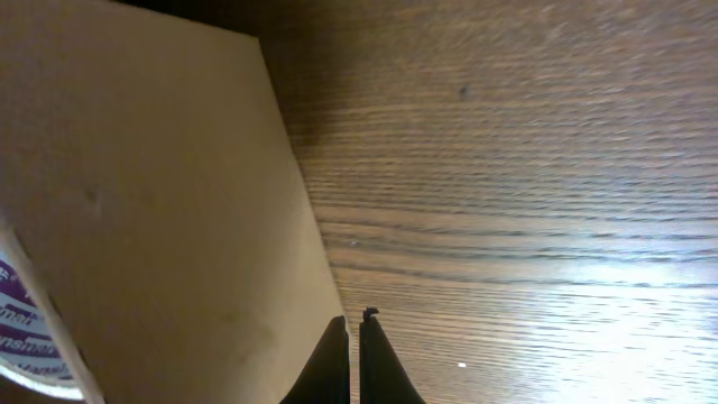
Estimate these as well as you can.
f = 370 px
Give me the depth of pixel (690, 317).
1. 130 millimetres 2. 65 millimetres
1
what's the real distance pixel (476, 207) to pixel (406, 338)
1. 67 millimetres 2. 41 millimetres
1
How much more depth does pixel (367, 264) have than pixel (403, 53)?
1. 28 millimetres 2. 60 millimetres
1
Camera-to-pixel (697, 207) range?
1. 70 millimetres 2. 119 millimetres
2
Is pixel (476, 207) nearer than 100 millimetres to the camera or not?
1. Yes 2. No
2
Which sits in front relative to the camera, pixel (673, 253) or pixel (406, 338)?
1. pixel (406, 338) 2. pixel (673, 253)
2
